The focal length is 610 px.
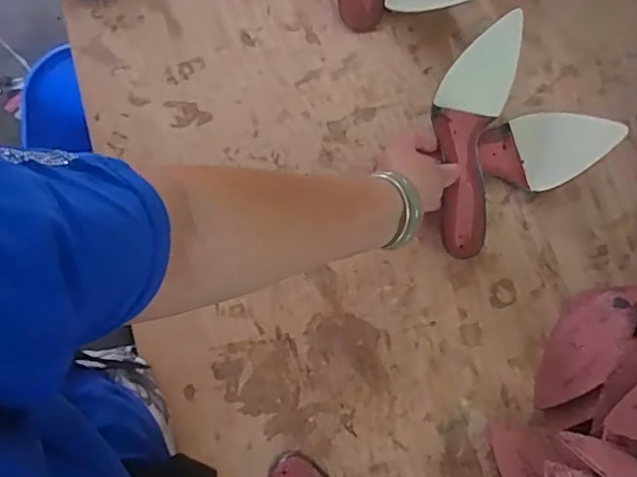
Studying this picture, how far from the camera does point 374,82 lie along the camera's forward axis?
720 millimetres

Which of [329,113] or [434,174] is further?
[329,113]

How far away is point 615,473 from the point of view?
0.49 m

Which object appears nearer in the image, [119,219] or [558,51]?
[119,219]

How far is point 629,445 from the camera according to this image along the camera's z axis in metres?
0.54

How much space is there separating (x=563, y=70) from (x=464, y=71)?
14.5cm

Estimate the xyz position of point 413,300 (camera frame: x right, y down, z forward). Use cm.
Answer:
(10.6, 6.9, 65.7)

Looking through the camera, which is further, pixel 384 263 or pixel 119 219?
pixel 384 263

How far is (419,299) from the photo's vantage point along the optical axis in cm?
65.6

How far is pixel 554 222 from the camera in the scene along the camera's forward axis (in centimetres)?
66.2

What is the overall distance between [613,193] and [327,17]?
1.295 feet

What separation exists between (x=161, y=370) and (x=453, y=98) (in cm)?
43.3

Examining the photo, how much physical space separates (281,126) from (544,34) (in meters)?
0.33

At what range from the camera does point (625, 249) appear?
64.9 cm

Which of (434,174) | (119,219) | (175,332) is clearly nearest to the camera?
(119,219)

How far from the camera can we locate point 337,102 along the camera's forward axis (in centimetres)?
71.8

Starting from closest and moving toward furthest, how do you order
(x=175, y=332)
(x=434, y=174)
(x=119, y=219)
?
1. (x=119, y=219)
2. (x=434, y=174)
3. (x=175, y=332)

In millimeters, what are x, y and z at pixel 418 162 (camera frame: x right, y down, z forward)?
(101, -75, 599)

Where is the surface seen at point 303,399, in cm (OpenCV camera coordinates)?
(-1.4, 17.1, 64.0)

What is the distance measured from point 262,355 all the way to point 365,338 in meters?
0.11

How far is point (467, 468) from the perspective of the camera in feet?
2.00

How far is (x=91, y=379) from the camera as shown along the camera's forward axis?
466mm

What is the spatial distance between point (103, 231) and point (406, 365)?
0.42m
